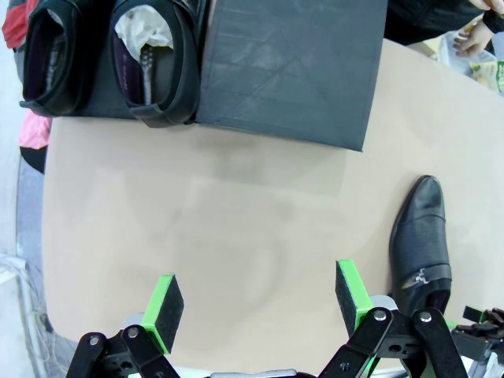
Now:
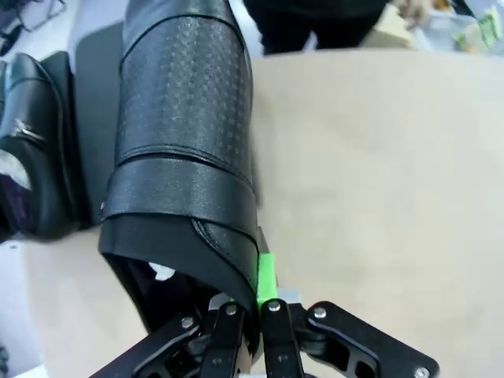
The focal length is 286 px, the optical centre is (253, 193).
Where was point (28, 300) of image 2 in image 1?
[45, 191]
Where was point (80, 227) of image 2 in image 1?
[185, 122]
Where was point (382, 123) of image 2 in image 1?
[439, 122]
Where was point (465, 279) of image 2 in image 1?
[457, 258]
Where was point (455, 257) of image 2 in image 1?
[456, 240]
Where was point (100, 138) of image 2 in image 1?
[237, 40]
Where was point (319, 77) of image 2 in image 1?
[407, 68]
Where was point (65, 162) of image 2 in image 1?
[197, 48]
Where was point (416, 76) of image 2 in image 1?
[468, 98]
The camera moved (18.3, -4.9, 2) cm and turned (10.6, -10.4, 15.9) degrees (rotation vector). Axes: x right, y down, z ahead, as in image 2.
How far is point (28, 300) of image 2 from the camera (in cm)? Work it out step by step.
In image 1: (45, 191)
Lens distortion: too large to triangulate
Estimated depth: about 38.8 cm
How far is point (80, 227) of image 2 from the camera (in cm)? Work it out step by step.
In image 1: (185, 122)
Lens distortion: too large to triangulate
Estimated depth: about 30.6 cm
